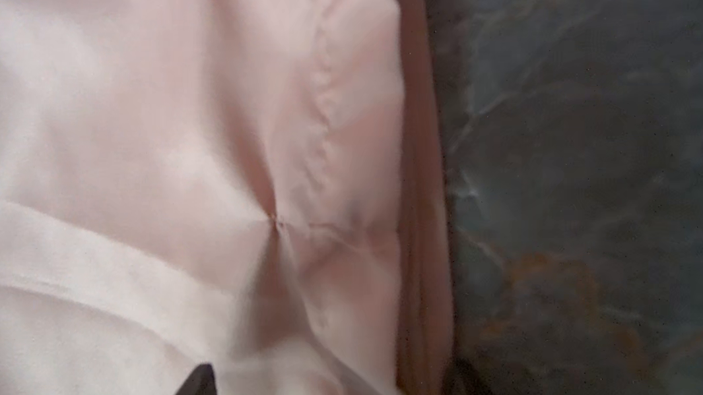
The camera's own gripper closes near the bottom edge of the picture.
1. Say the move that gets the fingers lined up with the leg hem at x=392, y=100.
Right: 0.016 m; up: 0.052 m
2. What distance is the leg hem at x=392, y=100 from the camera at?
0.096 m
